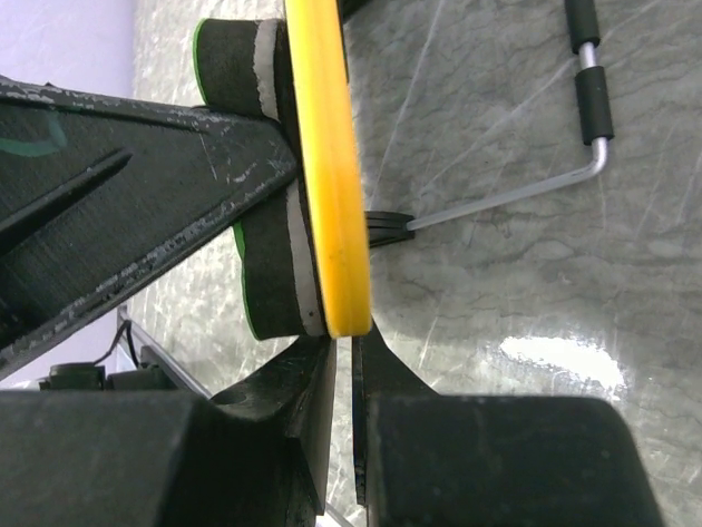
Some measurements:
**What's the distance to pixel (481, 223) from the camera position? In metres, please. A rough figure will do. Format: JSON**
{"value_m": 0.20}

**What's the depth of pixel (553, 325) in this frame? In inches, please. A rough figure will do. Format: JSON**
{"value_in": 7}

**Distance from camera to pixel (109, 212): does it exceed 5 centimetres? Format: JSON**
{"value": true}

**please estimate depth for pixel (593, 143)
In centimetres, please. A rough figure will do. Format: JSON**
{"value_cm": 16}

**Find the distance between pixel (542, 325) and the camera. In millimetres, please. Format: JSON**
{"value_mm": 181}

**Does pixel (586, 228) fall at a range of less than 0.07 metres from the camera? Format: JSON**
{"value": false}

